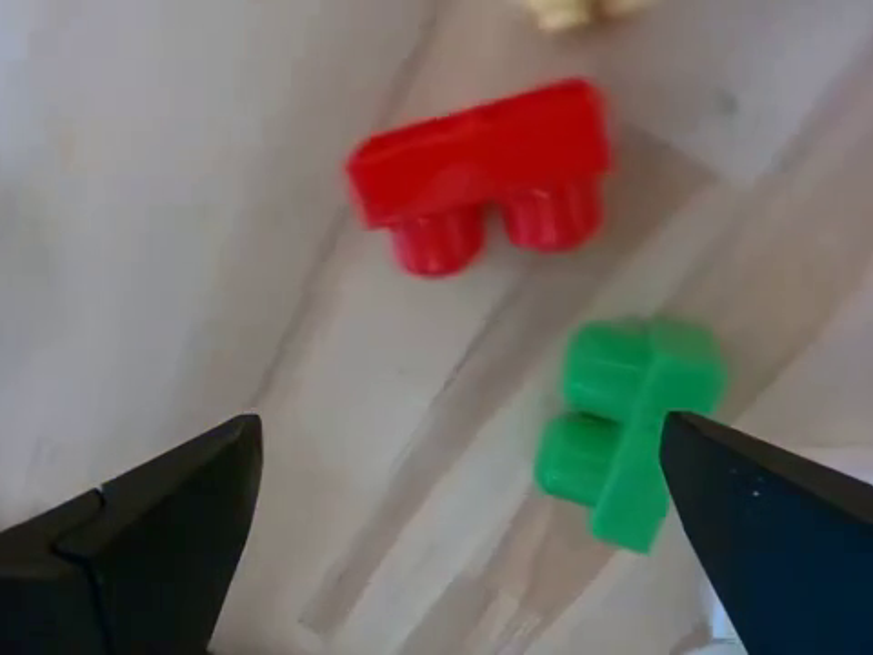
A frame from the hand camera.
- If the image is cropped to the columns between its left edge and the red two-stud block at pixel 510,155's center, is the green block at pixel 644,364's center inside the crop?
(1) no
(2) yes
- 1
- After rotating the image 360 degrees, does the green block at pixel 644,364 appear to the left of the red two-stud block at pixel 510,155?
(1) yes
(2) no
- 2
